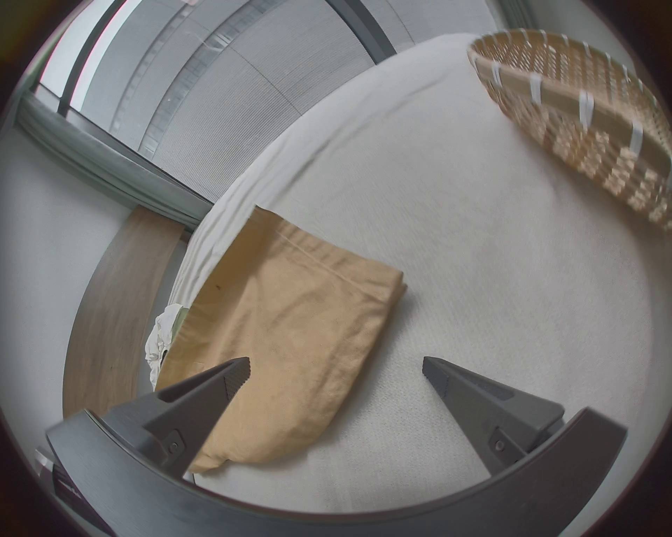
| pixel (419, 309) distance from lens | 0.106 metres |
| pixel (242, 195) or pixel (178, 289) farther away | pixel (178, 289) |
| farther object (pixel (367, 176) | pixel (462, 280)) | pixel (367, 176) |
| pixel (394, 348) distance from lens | 0.105 metres |
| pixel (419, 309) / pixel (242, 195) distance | 0.639 metres |
